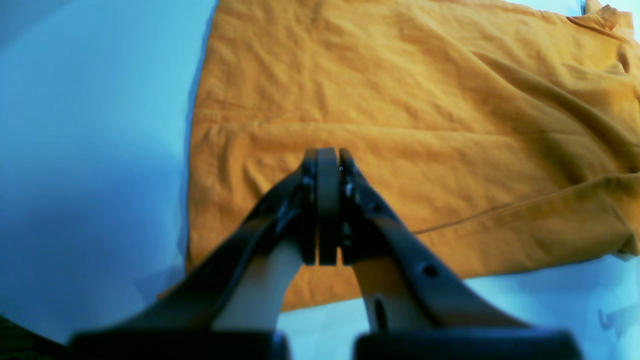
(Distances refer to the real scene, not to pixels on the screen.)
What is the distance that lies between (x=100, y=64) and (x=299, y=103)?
0.535ft

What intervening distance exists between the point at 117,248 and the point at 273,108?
149 mm

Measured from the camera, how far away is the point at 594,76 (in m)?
0.268

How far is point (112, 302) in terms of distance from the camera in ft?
0.553

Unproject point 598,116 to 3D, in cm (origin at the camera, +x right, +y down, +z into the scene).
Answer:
(25.5, -6.2, 24.8)

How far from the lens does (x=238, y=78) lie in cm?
23.1

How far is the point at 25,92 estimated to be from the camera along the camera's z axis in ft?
0.664

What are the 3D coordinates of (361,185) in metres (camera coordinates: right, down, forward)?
(0.013, 0.001, 0.097)

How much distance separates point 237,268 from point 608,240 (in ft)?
0.923

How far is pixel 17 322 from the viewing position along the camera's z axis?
0.159m

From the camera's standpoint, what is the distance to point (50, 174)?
0.188m

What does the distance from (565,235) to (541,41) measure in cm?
21.4

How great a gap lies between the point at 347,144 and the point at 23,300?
237 mm

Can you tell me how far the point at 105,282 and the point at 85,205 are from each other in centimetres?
5.5

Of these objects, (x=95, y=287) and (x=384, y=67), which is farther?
(x=384, y=67)

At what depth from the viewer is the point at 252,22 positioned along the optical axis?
25.2 centimetres

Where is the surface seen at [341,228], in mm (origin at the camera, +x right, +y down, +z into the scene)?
(6, 16, 96)

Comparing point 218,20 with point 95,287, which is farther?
point 218,20

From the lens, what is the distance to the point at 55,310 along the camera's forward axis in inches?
6.44

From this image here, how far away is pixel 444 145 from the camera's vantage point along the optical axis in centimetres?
23.4

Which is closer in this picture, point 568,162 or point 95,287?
point 95,287
